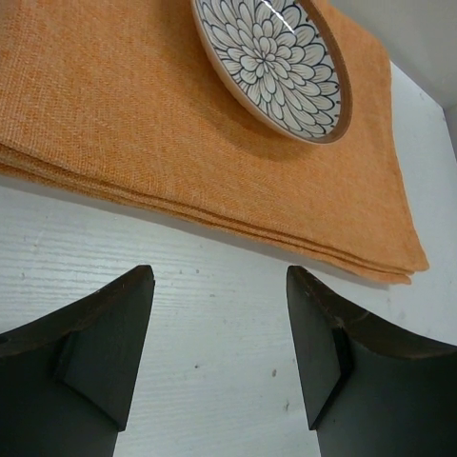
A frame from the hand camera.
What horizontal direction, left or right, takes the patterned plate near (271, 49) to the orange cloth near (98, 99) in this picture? left
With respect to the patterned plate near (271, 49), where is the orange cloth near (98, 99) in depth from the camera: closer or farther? closer
